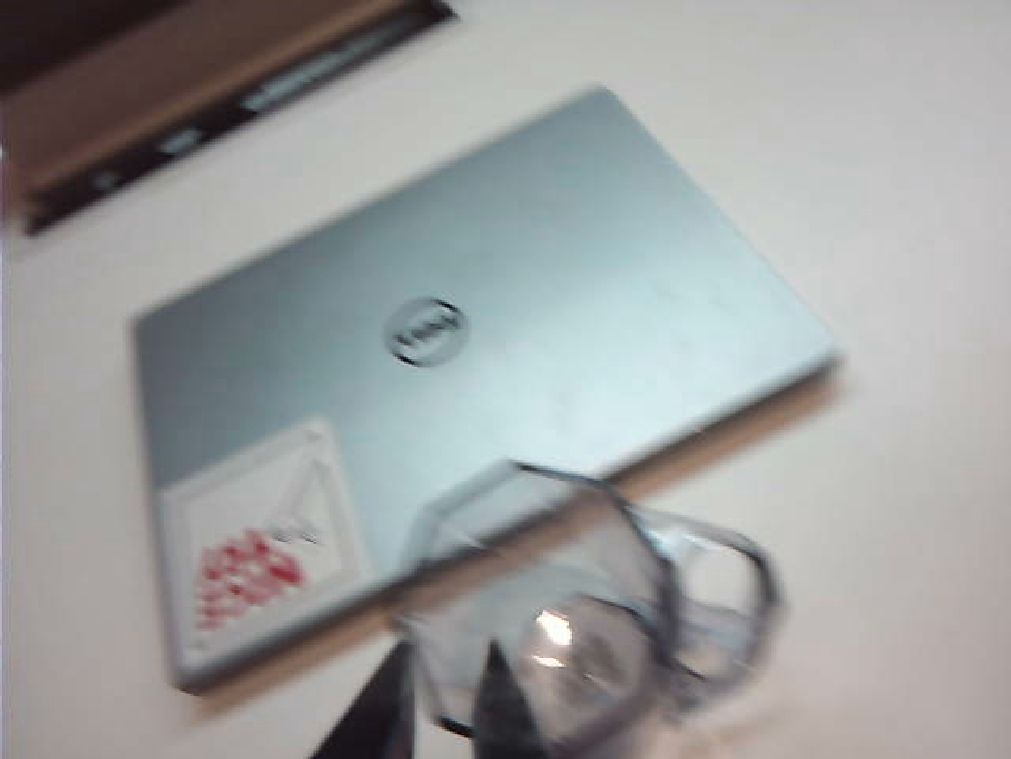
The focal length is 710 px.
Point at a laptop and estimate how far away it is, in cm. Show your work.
Pixel: (545, 304)
Opposite edges: (155, 509), (727, 220)
Size in pixels = sqrt((727 - 155)**2 + (509 - 220)**2) = 641 px
Real size ~ 31.7 cm
Depth = focal length * real size / size in pixels = 710 * 31.7 / 641 = 35.1 cm
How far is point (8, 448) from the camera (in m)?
0.434
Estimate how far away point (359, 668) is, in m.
0.310
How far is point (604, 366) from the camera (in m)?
0.332
